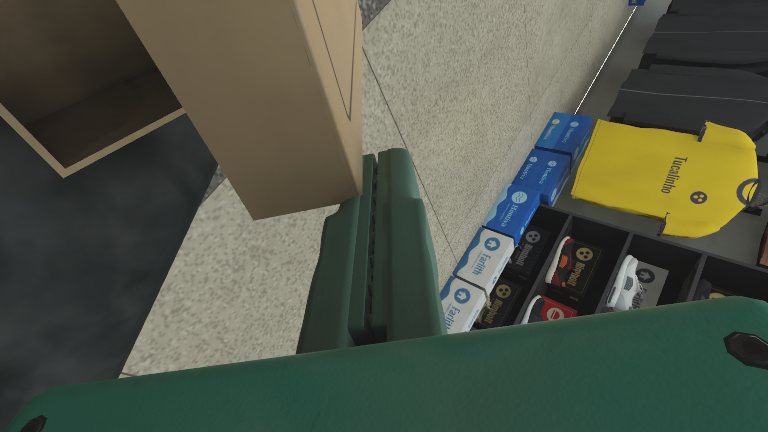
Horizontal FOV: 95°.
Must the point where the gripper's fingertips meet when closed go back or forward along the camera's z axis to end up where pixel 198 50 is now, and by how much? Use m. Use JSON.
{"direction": "back", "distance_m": 0.069}

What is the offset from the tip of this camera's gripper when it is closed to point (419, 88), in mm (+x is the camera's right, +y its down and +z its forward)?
(122, -413, 1081)

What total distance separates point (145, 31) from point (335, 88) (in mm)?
41

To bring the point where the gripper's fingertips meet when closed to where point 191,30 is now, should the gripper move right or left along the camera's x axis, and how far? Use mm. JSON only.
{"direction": "left", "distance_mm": 39}

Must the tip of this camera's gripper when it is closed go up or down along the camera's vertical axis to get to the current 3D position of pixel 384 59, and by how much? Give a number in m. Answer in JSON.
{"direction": "up", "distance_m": 0.438}

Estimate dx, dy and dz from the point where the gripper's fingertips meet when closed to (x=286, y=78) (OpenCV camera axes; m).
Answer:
(-0.022, -0.005, -0.064)

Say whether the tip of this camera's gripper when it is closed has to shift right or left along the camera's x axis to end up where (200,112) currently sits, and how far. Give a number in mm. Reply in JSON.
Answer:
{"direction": "left", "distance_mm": 43}

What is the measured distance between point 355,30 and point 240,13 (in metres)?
0.126

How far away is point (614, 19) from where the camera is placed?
112.38 inches

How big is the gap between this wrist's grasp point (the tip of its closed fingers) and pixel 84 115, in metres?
0.192

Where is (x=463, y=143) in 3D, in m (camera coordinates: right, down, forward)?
(0.355, -0.324, 1.591)

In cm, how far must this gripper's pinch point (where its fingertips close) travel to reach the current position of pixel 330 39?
5.3

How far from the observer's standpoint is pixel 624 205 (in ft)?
6.274

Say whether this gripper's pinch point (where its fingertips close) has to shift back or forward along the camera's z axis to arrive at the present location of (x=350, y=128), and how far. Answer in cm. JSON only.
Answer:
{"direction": "back", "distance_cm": 3.9}

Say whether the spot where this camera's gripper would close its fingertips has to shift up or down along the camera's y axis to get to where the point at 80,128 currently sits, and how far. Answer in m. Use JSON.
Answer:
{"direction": "up", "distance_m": 0.022}

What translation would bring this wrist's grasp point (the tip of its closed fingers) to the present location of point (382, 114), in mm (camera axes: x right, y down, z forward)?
(-5, -295, 980)

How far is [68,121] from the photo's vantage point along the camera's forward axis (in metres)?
0.209

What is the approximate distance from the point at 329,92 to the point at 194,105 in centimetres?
3.2

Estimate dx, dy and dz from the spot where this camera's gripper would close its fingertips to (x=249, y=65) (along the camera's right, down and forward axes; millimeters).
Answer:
(-29, -7, -66)

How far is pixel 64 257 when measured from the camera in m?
0.259
